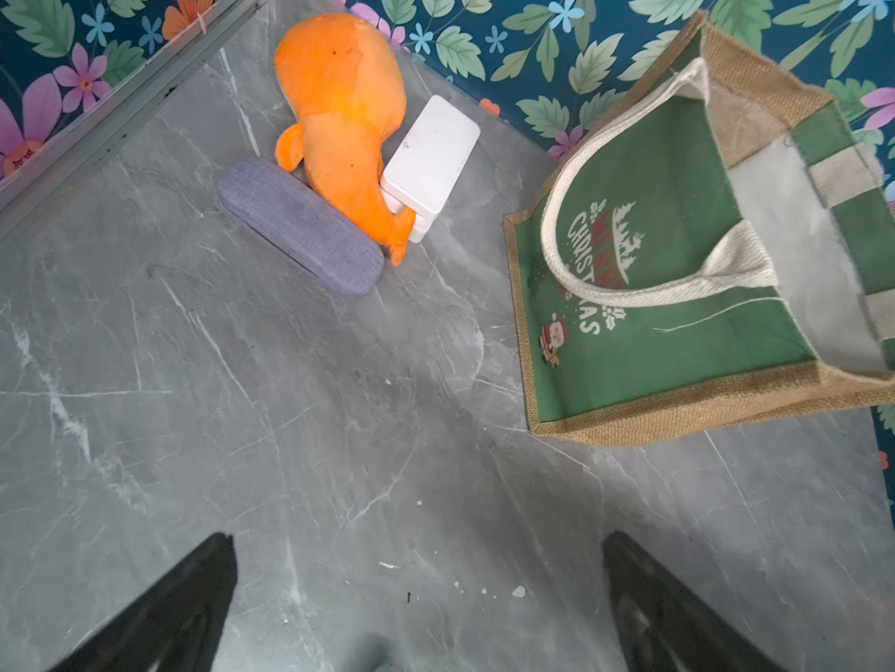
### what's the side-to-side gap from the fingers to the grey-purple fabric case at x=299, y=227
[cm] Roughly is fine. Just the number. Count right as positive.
-11

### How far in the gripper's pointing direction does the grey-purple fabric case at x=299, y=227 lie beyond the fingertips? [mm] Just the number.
272

